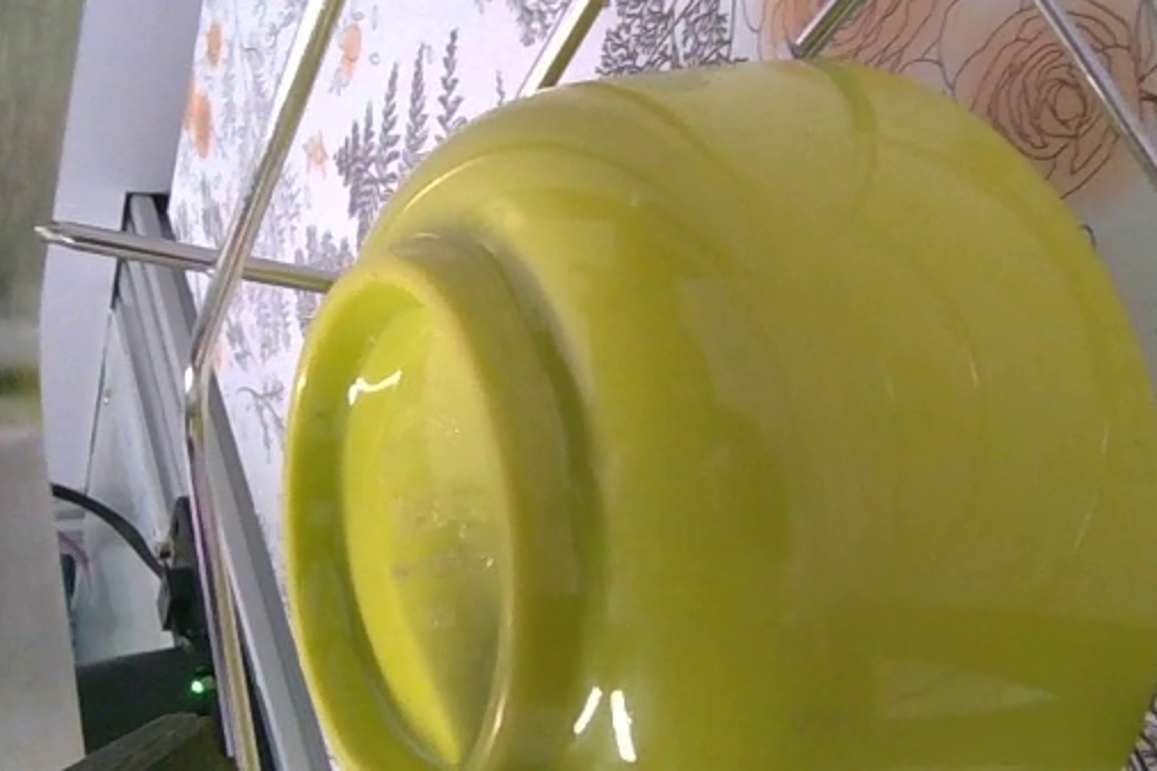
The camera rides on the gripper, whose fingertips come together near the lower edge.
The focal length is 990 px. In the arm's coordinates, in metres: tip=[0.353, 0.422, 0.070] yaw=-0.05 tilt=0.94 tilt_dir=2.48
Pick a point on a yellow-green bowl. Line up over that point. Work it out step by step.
Yellow-green bowl: at (732, 559)
Going straight down, the gripper lands at: (705, 767)
Gap right in the image ~ 0.019 m
Gap up in the image ~ 0.023 m
Image right, in the arm's axes = (cos(yaw), sin(yaw)) = (cos(-0.05), sin(-0.05)) = (0.999, -0.050)
Image up, in the arm's axes = (-sin(yaw), cos(yaw)) = (0.050, 0.999)
Move = gap right * image right + gap up * image up = 0.019 * (0.999, -0.050) + 0.023 * (0.050, 0.999) = (0.020, 0.022) m
New position = tip + move = (0.353, 0.422) + (0.020, 0.022) = (0.373, 0.444) m
Length of the move = sqrt(0.020**2 + 0.022**2) = 0.030 m
Already lined up (within 0.02 m)? 0.030 >= 0.02, so no
